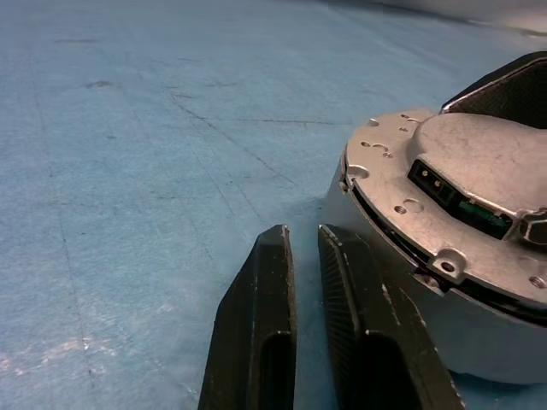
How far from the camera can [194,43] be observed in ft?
0.864

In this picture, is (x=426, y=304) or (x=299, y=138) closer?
(x=426, y=304)

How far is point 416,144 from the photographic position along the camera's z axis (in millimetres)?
100

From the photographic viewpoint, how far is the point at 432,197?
8.9 cm

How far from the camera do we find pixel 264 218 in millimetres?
132

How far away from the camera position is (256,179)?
149 millimetres

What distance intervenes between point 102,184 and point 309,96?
15.6 centimetres

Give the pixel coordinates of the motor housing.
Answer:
(444, 329)

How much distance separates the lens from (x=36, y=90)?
166 mm

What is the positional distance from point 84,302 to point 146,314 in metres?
0.017

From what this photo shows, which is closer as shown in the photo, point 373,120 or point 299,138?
point 373,120

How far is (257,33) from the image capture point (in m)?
0.320

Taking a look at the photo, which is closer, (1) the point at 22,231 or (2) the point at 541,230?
(2) the point at 541,230

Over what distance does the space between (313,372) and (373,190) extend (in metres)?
0.051

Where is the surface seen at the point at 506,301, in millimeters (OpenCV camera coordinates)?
(51, 20, 72)

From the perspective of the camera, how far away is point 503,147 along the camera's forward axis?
0.100 meters

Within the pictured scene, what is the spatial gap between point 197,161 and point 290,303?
0.101 meters

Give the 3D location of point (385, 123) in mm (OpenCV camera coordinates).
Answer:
(42, -32, 124)
